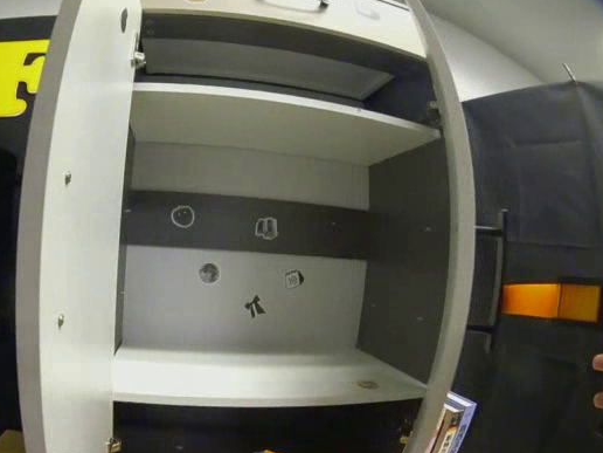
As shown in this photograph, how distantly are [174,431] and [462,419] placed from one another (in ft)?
1.912

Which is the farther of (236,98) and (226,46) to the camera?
(226,46)

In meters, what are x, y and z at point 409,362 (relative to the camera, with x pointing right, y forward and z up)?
(0.205, 0.601, -0.249)

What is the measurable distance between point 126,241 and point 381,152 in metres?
0.539

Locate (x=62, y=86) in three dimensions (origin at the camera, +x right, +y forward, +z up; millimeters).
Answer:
(-127, 173, 101)

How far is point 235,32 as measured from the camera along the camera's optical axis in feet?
1.788

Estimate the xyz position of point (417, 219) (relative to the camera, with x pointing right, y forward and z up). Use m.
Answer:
(0.212, 0.655, 0.020)

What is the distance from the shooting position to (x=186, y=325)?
2.217 feet

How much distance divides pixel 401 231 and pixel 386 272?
9.9 centimetres

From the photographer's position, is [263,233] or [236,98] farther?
[263,233]

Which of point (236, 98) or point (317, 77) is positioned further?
point (317, 77)

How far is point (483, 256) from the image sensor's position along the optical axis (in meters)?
0.770

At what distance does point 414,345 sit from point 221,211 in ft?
1.503

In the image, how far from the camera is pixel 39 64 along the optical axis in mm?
777

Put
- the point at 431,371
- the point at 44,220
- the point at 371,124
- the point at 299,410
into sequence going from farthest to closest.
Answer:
the point at 299,410 > the point at 371,124 > the point at 431,371 > the point at 44,220

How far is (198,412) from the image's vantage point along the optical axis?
0.629 m

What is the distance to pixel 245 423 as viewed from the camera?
0.655 metres

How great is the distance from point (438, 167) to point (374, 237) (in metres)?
0.251

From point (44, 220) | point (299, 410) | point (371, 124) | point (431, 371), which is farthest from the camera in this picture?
point (299, 410)

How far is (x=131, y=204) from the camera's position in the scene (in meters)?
0.667

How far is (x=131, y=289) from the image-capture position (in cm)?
64.8

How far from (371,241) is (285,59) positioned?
44.6cm

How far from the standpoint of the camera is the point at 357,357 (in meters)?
0.699
